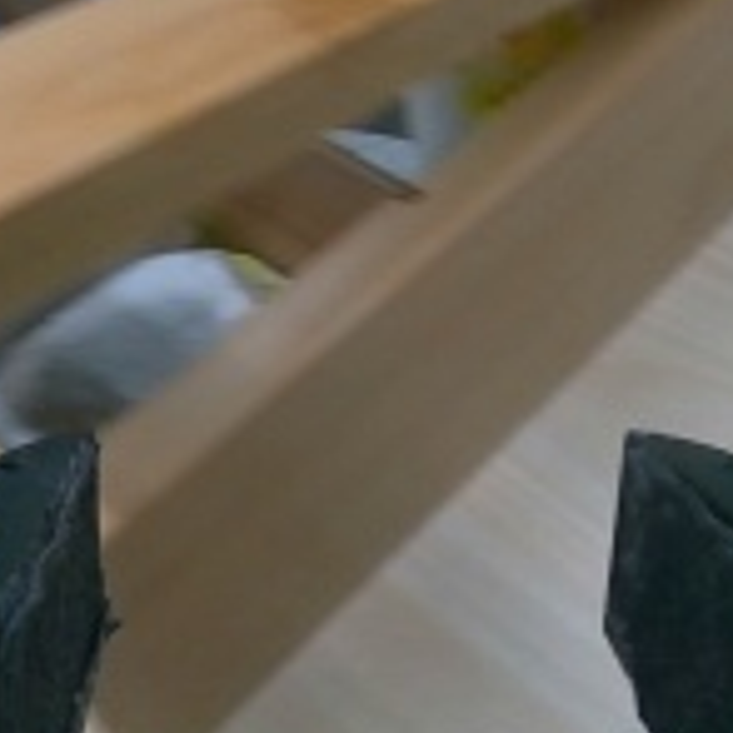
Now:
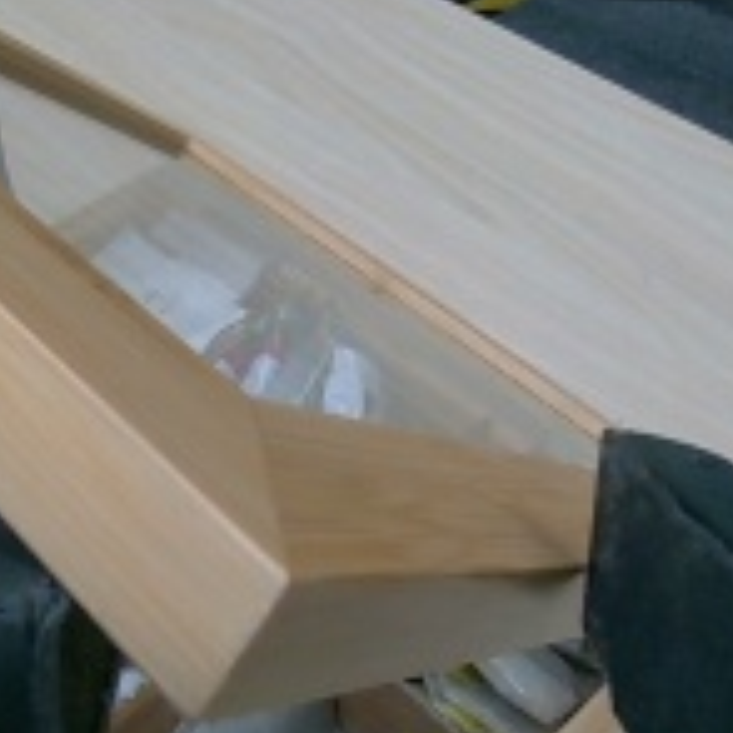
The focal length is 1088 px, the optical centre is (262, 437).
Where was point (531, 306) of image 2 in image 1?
out of view
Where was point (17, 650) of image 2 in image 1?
on the gripper
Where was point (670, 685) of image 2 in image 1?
on the gripper
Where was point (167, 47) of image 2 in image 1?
out of view
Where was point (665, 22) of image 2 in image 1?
out of view
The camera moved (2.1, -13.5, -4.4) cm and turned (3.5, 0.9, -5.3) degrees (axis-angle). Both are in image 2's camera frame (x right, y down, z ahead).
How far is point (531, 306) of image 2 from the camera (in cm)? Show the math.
Same point in image 1: out of view, so can't triangulate
Estimated depth ≈ 41.9 cm
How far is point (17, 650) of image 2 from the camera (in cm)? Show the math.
Same point in image 1: it moves with the camera, so can't triangulate
Estimated depth ≈ 7.2 cm
